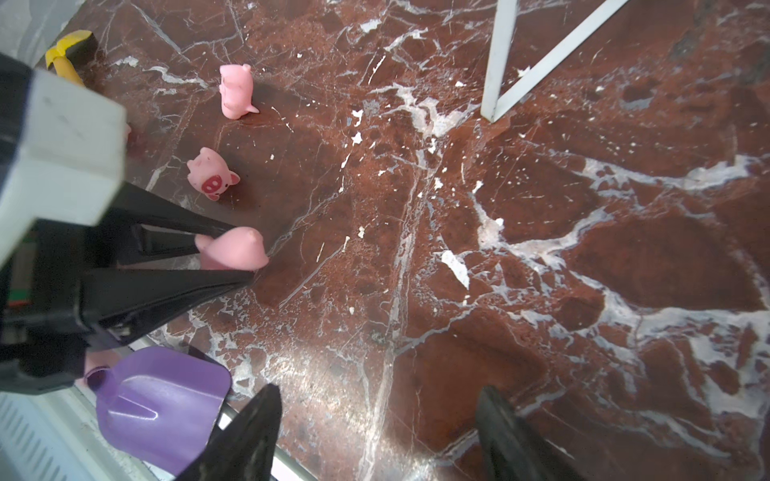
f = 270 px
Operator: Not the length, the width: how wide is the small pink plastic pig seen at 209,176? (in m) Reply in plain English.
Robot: It's about 0.033 m across.
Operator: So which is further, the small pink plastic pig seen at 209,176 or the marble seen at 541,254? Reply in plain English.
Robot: It's the small pink plastic pig.
